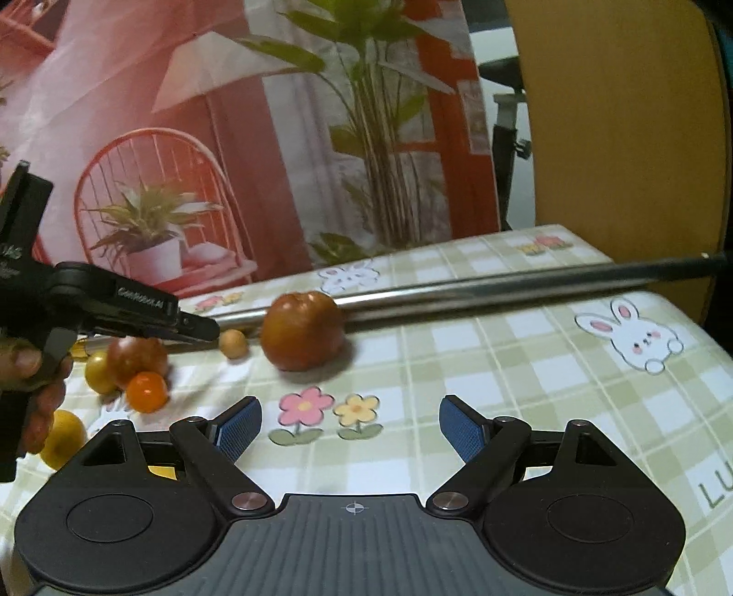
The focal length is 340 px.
Query: Let me know whether the spot at pixel [129, 571] is farther from the camera than 1.5 centimetres.
Result: yes
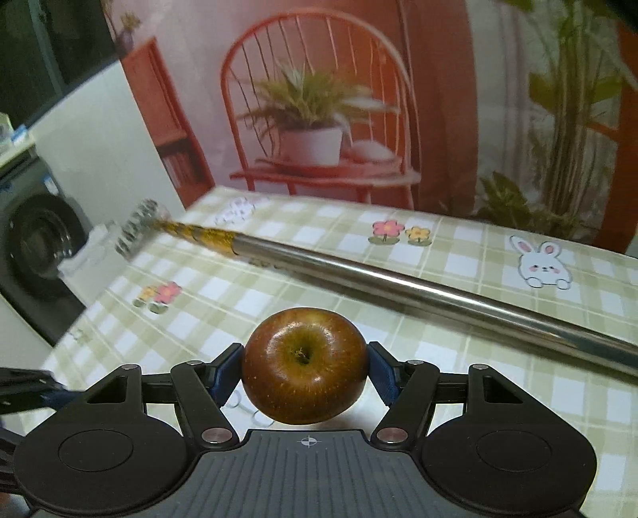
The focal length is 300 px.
Query: Let me know whether the spot at pixel [357, 258] is farther from the camera than 20 centimetres.
Result: yes
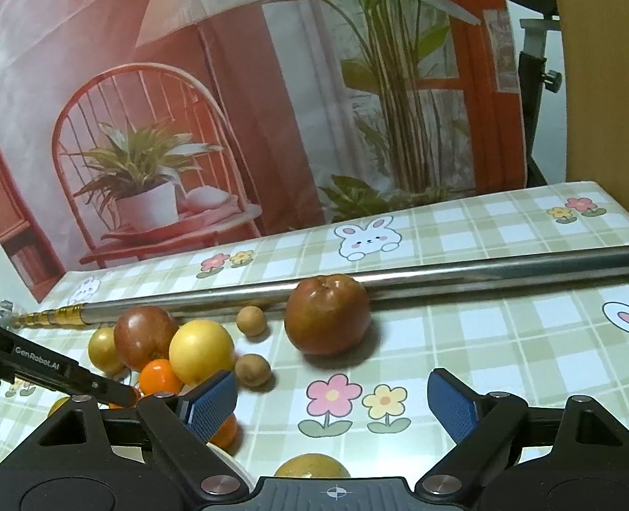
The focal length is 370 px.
Query: Let me know whether the spot at pixel [410, 463] is farther from the camera than 10 centimetres.
Result: yes
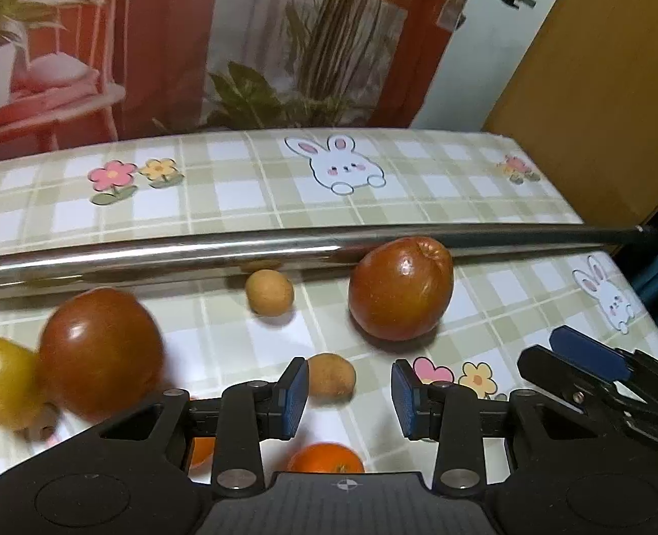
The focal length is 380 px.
Query: Let me know whether the spot at pixel [49, 260] is farther from the camera than 30 centimetres.
Result: no
